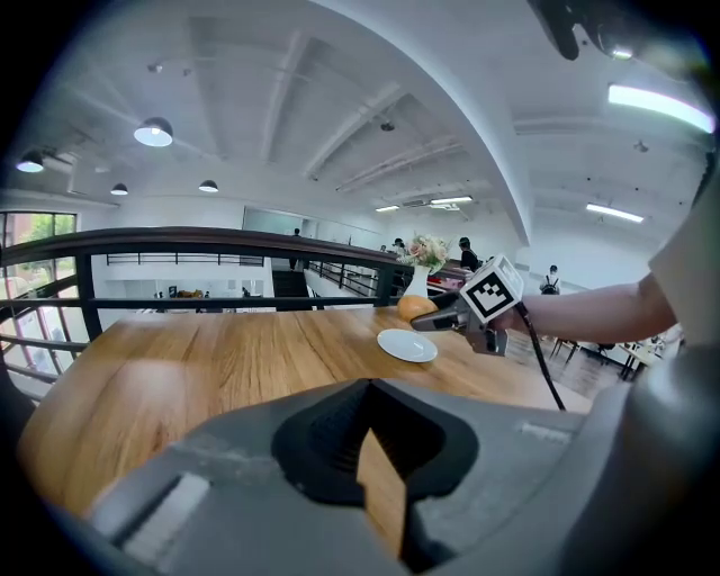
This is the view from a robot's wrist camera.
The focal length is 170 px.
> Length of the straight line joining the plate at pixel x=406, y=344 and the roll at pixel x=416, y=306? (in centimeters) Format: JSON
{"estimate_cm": 13}
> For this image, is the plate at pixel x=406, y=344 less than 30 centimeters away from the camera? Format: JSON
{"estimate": false}
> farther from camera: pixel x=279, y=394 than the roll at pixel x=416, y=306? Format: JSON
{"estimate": false}
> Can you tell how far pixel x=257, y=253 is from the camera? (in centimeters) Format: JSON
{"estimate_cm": 49}
